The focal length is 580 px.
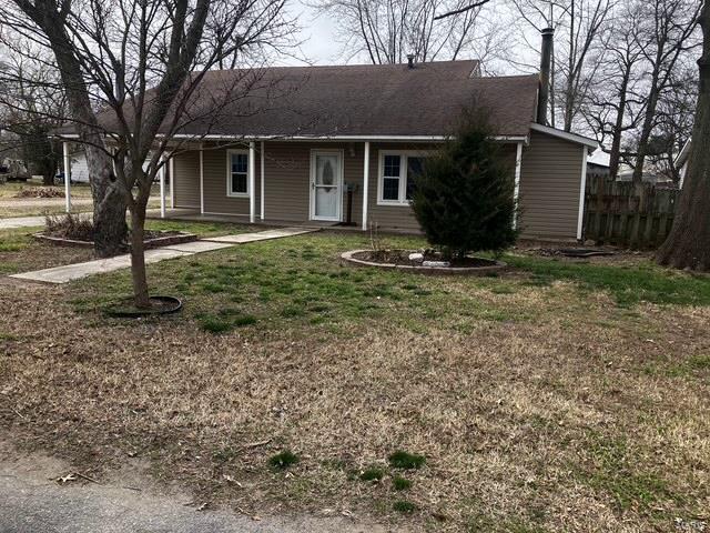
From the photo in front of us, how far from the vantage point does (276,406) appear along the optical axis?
3906 millimetres

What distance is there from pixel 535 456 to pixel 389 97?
14673mm

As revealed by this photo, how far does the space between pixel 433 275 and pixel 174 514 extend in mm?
6753

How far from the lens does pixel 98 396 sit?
4.02 m

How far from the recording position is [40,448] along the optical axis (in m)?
3.35

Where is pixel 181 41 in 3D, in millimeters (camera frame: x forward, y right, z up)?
(6102, -1812, 2344)

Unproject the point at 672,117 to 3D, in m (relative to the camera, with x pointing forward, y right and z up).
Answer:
(30.11, 16.37, 7.68)

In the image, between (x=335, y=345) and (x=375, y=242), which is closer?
(x=335, y=345)

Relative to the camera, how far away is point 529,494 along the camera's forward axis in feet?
9.55

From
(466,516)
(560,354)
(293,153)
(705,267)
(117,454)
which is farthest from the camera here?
(293,153)

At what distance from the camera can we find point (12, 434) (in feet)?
11.5

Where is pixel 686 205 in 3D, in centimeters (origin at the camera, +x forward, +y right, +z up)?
(1037, 587, 107)

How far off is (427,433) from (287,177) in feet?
47.4

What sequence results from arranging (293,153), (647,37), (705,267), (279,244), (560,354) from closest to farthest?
(560,354) < (705,267) < (279,244) < (293,153) < (647,37)

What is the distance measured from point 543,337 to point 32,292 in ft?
19.2

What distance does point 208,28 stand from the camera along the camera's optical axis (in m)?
5.91

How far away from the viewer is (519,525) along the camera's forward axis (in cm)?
266

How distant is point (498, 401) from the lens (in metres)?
4.05

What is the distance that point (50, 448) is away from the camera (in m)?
3.35

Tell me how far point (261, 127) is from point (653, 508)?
15.1 m

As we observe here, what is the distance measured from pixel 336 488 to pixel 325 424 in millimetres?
705

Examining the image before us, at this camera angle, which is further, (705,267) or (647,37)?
(647,37)

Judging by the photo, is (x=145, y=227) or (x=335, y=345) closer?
(x=335, y=345)
